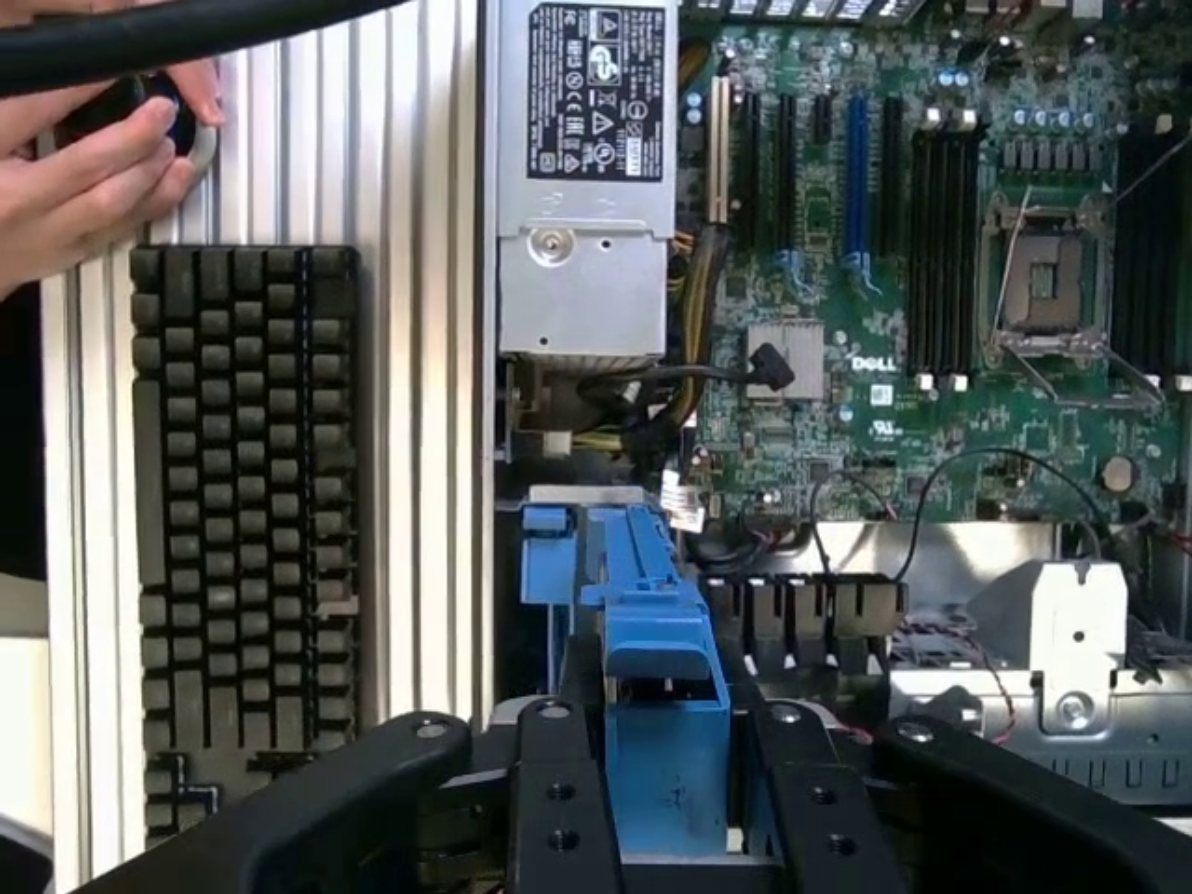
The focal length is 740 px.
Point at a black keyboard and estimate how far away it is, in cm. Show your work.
Position in the image: (246, 330)
Edges: (138, 545), (356, 545)
Size in the image = 356 - 138 = 218 px
True size: about 12.1 cm
Distance from the camera = focal length * true size / size in the image = 740 * 12.1 / 218 = 41.1 cm
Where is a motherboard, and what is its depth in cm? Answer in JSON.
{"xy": [950, 194], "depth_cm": 42.4}
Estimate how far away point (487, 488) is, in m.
0.273
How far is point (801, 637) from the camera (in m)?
0.359
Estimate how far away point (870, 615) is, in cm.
36.0
